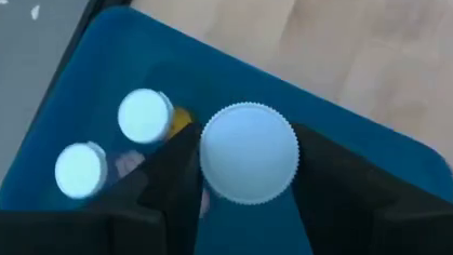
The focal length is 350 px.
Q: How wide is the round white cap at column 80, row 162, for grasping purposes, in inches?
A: The round white cap at column 80, row 162: about 1.0 in.
